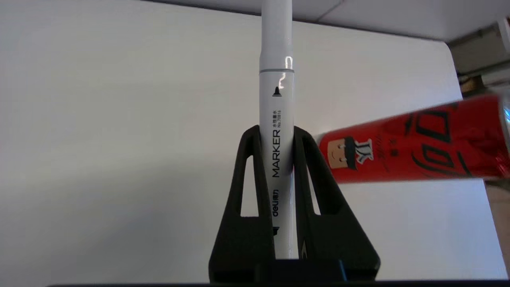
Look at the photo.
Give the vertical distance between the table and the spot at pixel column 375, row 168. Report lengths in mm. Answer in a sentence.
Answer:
Measured up from the table, the spot at pixel column 375, row 168 is at 68 millimetres.
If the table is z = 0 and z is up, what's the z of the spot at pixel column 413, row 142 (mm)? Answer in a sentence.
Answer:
Relative to the table, the height of the spot at pixel column 413, row 142 is 102 millimetres.
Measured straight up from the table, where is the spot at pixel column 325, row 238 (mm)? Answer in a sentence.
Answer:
Relative to the table, the height of the spot at pixel column 325, row 238 is 146 millimetres.
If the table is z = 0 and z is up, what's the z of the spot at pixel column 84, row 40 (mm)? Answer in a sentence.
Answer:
The spot at pixel column 84, row 40 is 0 millimetres above the table.
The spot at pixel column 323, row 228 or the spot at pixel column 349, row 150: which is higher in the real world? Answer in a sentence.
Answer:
Of the spot at pixel column 323, row 228 and the spot at pixel column 349, row 150, the spot at pixel column 323, row 228 is higher.
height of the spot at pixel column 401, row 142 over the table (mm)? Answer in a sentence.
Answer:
Measured up from the table, the spot at pixel column 401, row 142 is at 94 millimetres.
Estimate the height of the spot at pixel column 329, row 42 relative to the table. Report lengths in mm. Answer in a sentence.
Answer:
Relative to the table, the height of the spot at pixel column 329, row 42 is 0 millimetres.
